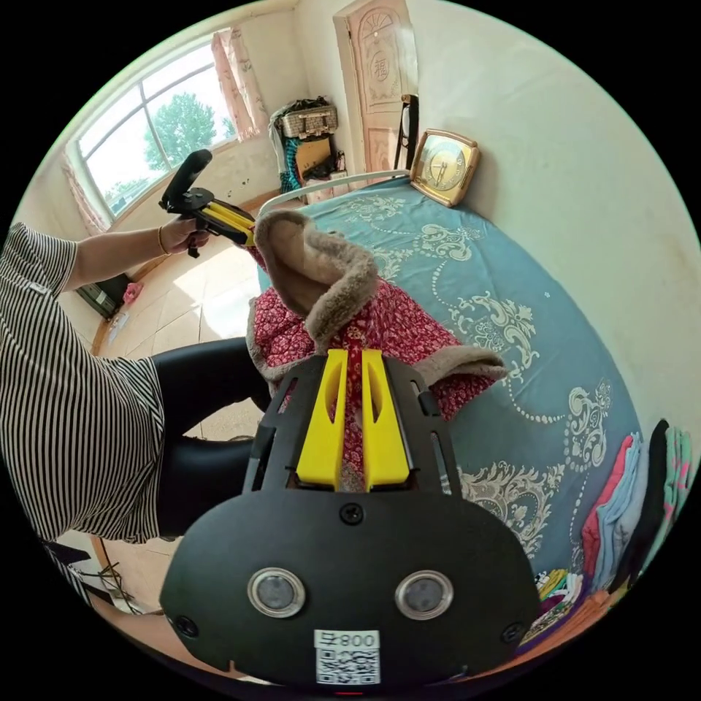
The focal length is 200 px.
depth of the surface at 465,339 19.4 in
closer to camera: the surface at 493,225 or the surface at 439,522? The surface at 439,522
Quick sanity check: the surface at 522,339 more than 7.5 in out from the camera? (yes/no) Yes
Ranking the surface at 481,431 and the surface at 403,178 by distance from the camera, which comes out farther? The surface at 403,178
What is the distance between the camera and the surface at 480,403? 16.1 in
